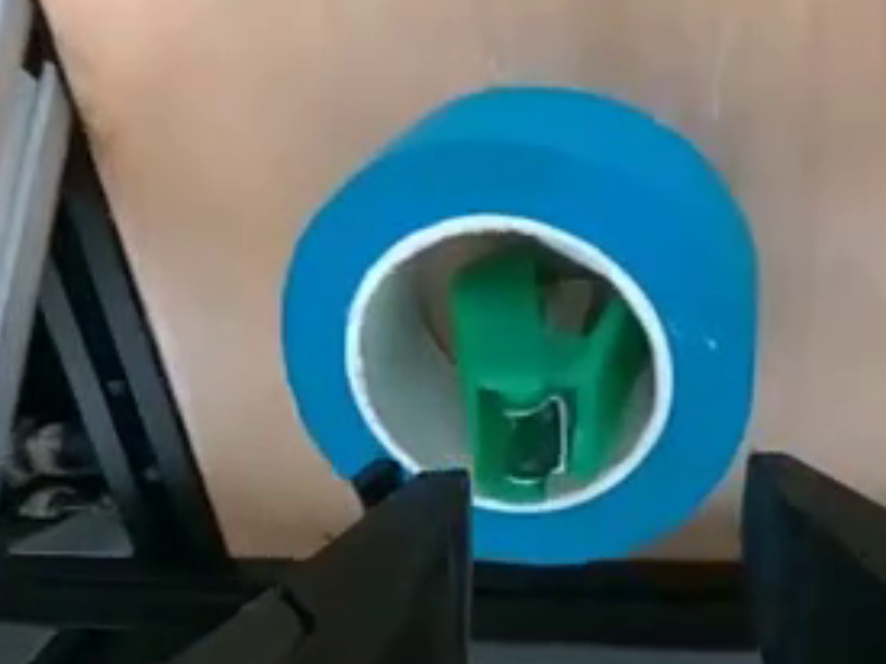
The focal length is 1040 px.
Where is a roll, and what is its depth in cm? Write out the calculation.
Pixel: (539, 169)
Endpoints: (285, 325), (755, 325)
Size in the image = 755 - 285 = 470 px
True size ≈ 5.8 cm
Distance = focal length × true size / size in the image = 1040 × 5.8 / 470 = 12.8 cm
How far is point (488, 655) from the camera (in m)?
0.161
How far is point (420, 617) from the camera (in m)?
0.074
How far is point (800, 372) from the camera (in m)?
0.144
